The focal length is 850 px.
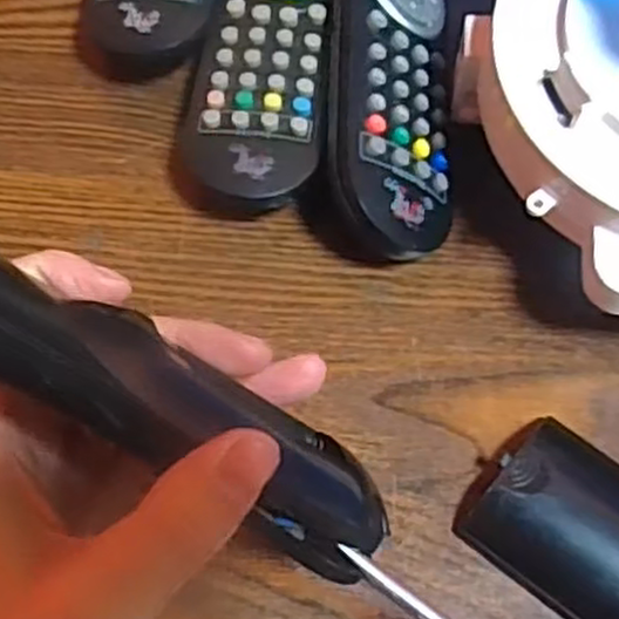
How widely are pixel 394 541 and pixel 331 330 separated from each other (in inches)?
2.97

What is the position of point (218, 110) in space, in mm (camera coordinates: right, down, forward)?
(-32, -68, 304)

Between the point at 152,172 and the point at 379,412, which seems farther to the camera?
the point at 152,172

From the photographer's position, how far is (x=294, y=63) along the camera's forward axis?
315mm

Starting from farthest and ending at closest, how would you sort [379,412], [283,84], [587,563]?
[283,84]
[379,412]
[587,563]

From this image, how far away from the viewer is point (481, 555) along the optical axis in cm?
25.9

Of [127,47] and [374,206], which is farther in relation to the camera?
[127,47]

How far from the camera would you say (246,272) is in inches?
12.01

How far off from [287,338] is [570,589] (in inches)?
4.75

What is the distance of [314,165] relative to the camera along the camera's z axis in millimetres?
296

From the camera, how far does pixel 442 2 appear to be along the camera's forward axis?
0.340m

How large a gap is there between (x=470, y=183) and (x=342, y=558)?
0.544ft

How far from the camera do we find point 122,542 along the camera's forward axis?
16.6 centimetres

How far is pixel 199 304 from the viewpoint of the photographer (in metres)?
0.300

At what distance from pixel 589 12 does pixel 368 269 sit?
4.08 inches

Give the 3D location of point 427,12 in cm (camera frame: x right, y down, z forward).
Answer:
(4.3, -10.8, 33.2)

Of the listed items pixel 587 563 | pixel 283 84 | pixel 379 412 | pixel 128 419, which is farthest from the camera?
pixel 283 84

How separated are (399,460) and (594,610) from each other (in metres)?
0.073

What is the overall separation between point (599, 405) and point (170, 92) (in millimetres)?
197

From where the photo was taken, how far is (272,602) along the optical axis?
0.824ft

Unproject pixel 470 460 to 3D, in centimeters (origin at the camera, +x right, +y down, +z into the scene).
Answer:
(5.2, 4.9, 27.3)

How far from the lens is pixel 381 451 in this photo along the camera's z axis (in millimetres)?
275
